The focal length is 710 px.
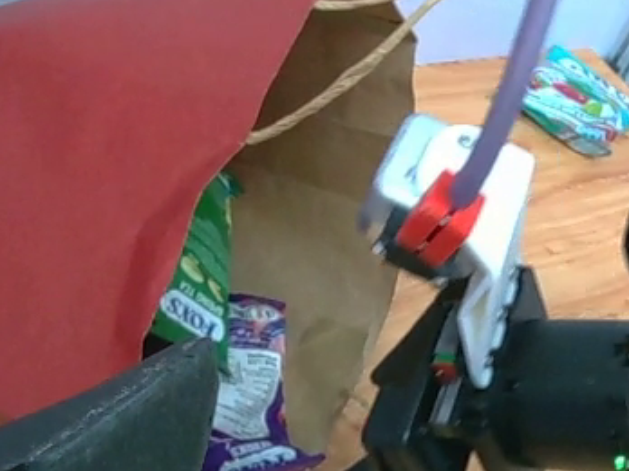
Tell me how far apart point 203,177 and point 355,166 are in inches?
8.44

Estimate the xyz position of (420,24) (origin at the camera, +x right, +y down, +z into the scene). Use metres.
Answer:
(0.106, -0.209, 0.703)

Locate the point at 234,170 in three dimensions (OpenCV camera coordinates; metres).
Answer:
(-0.055, -0.046, 0.522)

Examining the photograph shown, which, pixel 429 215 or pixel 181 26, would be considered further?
pixel 181 26

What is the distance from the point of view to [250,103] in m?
0.272

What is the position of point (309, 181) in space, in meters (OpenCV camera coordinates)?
(-0.002, -0.036, 0.490)

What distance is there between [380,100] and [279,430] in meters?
0.204

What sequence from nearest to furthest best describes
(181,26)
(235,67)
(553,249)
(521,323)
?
(521,323) → (235,67) → (181,26) → (553,249)

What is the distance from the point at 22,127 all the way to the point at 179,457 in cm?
21.3

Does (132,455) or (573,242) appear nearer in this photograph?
(132,455)

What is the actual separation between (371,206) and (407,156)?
0.019 metres

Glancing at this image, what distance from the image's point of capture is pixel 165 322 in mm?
401

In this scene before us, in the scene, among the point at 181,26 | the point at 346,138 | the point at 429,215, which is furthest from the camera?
the point at 346,138

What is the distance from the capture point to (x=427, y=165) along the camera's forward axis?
0.670 feet

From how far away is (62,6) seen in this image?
0.357 meters

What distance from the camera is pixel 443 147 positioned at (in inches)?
8.26

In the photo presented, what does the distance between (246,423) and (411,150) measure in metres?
0.256

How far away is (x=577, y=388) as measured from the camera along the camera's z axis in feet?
0.722

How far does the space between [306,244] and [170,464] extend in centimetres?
37.5

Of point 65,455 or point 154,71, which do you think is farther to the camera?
point 154,71

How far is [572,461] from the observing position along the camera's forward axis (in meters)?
0.227

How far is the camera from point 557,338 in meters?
0.235

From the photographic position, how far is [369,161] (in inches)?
17.62
